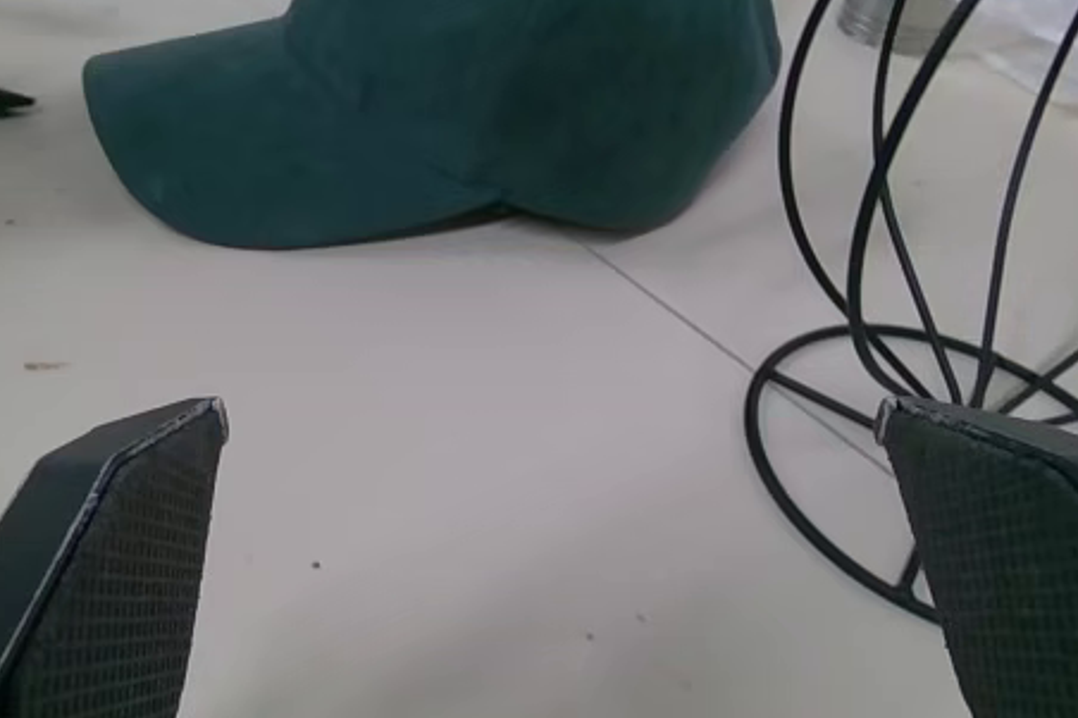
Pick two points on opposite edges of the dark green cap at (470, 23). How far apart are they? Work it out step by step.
Physical size ≈ 23.9 cm
Edge pixels: (169, 40), (772, 7)
Size in pixels = sqrt((772 - 169)^2 + (40 - 7)^2) = 604 px
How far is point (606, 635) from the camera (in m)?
0.217
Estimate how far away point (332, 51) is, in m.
0.349
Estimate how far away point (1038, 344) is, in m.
0.314
